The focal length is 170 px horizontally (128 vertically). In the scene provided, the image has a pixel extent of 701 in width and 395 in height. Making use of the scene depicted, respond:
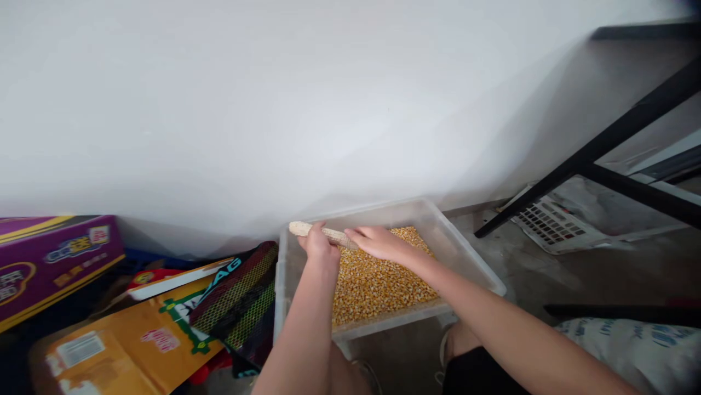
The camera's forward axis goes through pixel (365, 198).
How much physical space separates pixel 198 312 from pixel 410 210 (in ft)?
2.214

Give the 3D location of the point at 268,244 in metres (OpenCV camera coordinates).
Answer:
(-0.313, 0.199, 0.559)

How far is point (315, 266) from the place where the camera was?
0.280 m

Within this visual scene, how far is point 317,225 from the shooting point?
1.166ft

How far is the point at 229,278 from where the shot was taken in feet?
1.487

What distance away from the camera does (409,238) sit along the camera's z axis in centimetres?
73.7

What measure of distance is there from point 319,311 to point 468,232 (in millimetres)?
791

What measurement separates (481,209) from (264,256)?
953mm

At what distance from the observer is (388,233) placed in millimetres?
324

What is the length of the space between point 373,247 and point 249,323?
0.419 m

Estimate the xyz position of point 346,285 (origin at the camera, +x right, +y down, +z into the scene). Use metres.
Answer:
(-0.065, 0.386, 0.578)

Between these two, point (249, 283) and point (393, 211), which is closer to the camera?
point (249, 283)

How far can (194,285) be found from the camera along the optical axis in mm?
439

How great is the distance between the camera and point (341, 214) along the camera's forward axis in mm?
546

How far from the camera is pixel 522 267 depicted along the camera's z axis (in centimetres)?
69.3

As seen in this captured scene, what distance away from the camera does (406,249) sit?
0.285m

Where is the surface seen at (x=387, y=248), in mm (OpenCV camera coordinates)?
(38, 114, 293)

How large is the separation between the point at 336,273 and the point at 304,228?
0.137 meters

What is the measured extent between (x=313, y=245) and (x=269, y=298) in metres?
0.347

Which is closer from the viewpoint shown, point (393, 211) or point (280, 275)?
point (280, 275)
